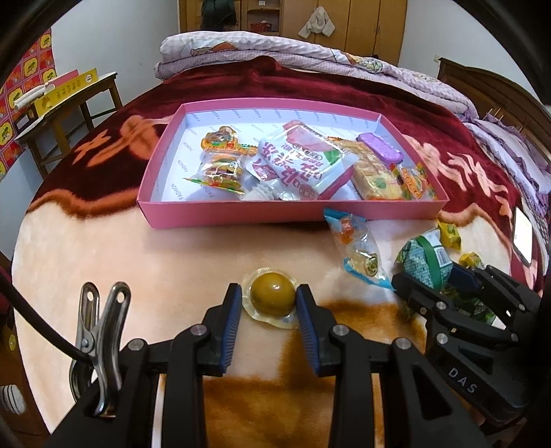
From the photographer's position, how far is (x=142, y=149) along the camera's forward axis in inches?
8.22

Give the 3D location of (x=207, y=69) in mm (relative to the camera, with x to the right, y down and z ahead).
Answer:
(-208, -586, 552)

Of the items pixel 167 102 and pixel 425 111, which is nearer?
pixel 167 102

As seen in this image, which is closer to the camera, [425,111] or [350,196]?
[350,196]

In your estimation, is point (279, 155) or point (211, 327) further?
point (279, 155)

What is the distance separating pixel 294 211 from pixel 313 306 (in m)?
0.068

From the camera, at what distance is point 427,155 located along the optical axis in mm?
256

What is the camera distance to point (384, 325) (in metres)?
0.120

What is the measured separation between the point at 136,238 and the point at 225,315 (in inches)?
4.26

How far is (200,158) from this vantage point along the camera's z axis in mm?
195

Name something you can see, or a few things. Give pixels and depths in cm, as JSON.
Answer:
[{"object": "jelly cup", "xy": [272, 299], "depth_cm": 11.4}]

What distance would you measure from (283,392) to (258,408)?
0.018 meters

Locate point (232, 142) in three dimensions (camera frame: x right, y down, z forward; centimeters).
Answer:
(-3.2, -8.6, 17.9)

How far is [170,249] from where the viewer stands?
143 mm

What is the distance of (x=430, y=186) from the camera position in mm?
173

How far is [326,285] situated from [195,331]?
3.63 inches

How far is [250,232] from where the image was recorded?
0.154 m

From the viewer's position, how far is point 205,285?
131 millimetres
